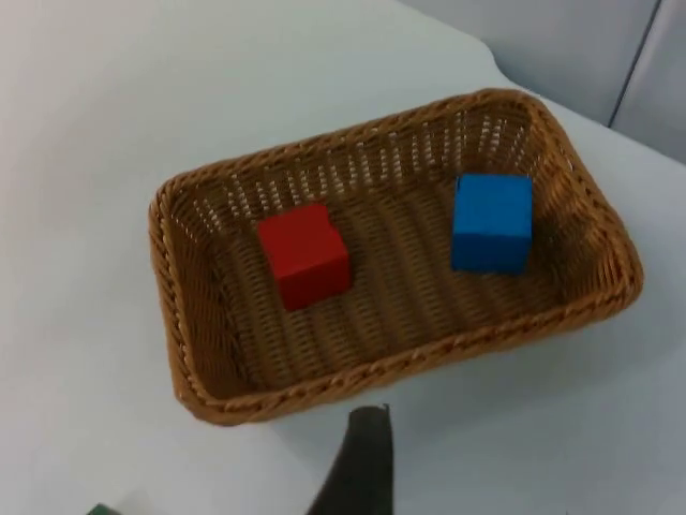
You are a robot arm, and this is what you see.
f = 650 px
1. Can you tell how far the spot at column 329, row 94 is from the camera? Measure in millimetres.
approx. 583 mm
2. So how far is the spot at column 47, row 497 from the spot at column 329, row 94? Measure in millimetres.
approx. 386 mm
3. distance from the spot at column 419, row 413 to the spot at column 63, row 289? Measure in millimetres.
approx. 284 mm
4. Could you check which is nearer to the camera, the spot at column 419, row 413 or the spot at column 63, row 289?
the spot at column 419, row 413
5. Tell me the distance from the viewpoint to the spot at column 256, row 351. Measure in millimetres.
approx. 450 mm
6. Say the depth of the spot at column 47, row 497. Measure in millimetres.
approx. 423 mm
